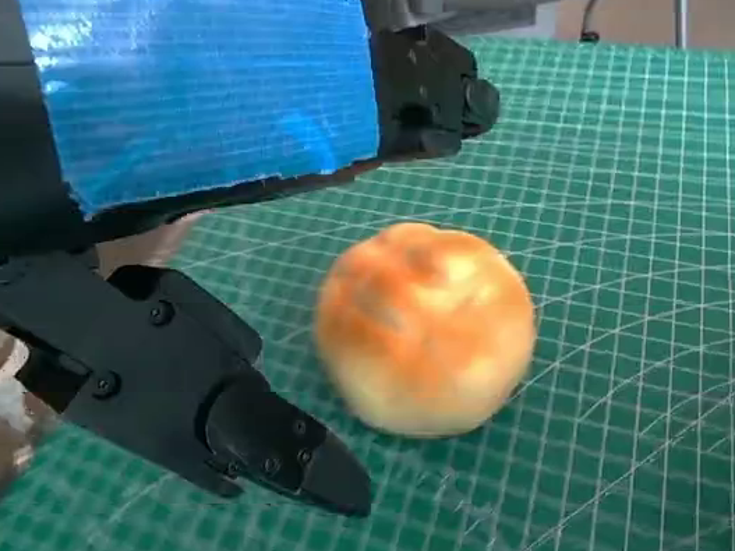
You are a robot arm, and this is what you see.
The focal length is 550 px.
Distance of point 420,322 relative to the round golden bread roll at 424,328, in cm?
=> 0.2 centimeters
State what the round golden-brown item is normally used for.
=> Eating
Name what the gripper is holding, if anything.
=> Nothing
What depth would a depth sensor at the camera report for point 618,318, in cm?
=> 20.8 centimeters
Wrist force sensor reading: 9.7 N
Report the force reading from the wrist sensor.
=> 9.7 N
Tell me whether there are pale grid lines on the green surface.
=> Yes, the green surface has pale grid lines.
Which one is less deep in the scene, point 550,80 or point 530,442?
=> point 530,442
If I'm looking through this camera, how far away is the round golden bread roll at 424,328, in cm?
=> 16.5 centimeters
